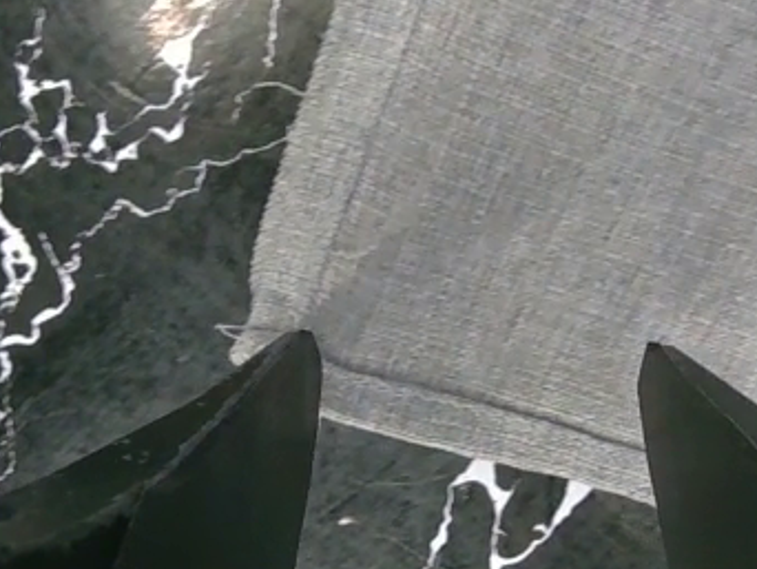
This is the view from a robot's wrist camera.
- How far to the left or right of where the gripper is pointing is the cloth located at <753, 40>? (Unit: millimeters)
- 47 millimeters right
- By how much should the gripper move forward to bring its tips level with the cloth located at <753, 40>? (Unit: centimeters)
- 3.6 centimeters
